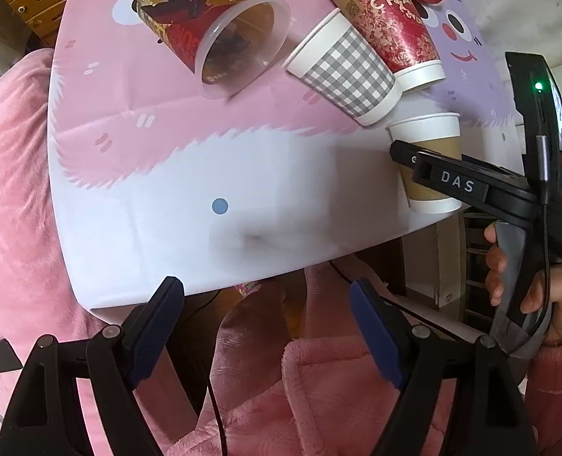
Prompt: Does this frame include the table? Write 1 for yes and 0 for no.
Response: 1

